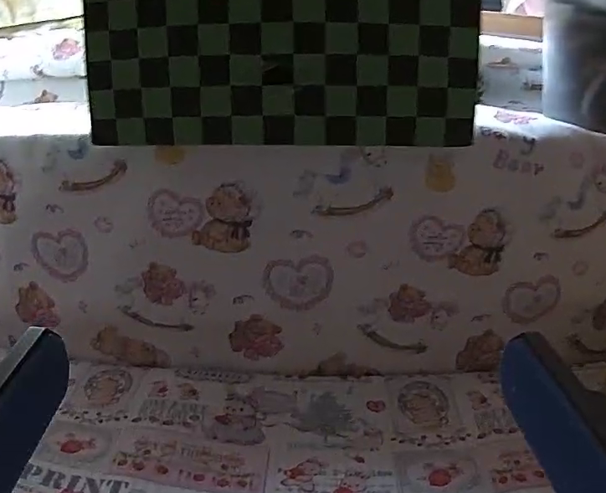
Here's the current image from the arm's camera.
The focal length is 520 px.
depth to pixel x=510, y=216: 254 mm
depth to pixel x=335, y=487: 216 mm
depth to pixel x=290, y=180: 247 mm
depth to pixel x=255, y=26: 195 mm
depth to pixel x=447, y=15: 192 mm
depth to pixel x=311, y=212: 254 mm
